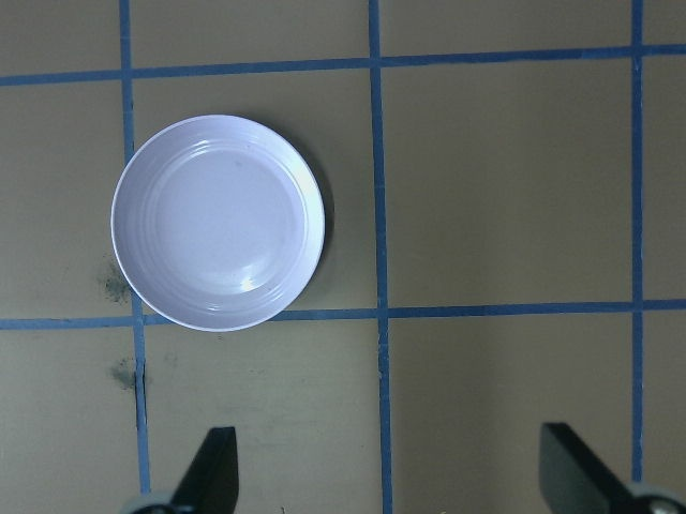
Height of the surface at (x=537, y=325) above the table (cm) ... 0.0
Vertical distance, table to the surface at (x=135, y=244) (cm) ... 1.6
